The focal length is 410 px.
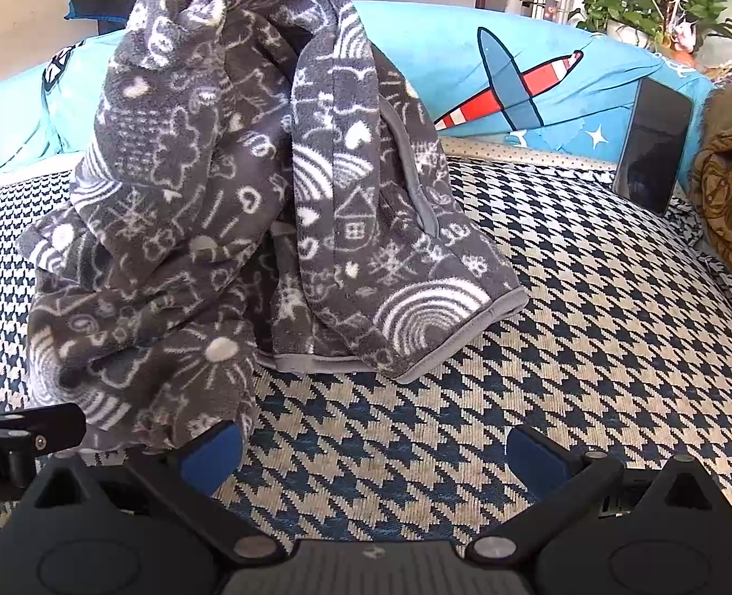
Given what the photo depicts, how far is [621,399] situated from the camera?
20.6 centimetres

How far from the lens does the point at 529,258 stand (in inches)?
11.61

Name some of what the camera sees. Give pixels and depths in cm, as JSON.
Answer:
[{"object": "red-striped aeroplane motif", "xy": [512, 87], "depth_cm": 39.3}]

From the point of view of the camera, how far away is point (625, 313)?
0.26 metres

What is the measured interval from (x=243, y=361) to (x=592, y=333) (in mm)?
218

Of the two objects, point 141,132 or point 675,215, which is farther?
point 675,215

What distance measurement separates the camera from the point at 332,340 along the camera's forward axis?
0.723ft

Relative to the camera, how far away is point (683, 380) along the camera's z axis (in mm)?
212

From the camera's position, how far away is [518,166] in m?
0.42

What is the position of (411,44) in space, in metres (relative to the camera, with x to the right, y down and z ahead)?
(0.048, -0.280, 0.387)

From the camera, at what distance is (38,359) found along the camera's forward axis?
0.16 metres

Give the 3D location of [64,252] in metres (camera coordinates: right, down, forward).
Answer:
(-0.166, -0.029, 0.180)

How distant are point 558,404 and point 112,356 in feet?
0.79

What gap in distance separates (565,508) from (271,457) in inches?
6.55

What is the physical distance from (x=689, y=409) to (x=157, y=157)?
1.125 feet

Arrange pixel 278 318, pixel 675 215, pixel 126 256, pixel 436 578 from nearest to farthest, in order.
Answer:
pixel 436 578, pixel 126 256, pixel 278 318, pixel 675 215

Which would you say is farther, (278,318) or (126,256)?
(278,318)

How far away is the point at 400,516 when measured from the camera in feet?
0.56
